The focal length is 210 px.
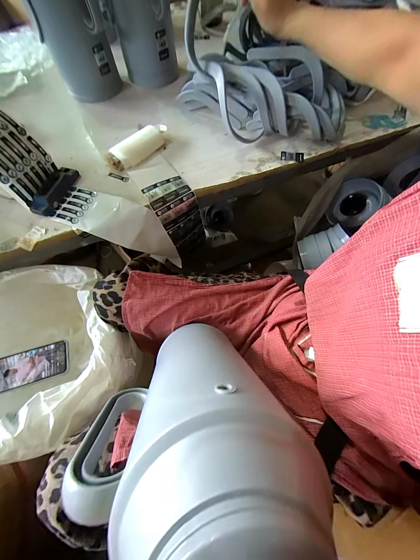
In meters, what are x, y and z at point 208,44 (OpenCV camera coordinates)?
(-0.004, -0.834, 0.760)

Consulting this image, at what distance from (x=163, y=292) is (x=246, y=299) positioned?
172 millimetres

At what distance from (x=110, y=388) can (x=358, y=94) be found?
36.28 inches

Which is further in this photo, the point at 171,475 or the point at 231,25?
the point at 231,25

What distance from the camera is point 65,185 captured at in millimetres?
475

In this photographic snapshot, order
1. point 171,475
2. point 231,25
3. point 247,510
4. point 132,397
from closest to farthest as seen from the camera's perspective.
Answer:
point 247,510 → point 171,475 → point 132,397 → point 231,25

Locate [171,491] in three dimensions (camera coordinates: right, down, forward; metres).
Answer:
(-0.022, 0.118, 0.120)

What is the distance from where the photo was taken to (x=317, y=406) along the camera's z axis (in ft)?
1.03

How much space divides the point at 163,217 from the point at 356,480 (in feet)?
1.80

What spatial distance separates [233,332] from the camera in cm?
44.8

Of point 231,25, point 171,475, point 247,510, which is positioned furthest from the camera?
point 231,25

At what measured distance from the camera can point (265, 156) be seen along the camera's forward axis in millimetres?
518

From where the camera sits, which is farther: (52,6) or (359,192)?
(359,192)

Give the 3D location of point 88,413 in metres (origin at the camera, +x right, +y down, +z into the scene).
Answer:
(-0.225, 0.248, 0.399)

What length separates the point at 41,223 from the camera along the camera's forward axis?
0.45 metres

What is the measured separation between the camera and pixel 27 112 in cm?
58.4

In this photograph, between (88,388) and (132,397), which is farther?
(88,388)

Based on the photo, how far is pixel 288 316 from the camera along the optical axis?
37.8cm

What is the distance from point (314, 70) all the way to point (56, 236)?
25.92 inches

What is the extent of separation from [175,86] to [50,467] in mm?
927

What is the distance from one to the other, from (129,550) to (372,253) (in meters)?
0.28

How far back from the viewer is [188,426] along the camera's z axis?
0.461ft

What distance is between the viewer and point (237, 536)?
3.84 inches
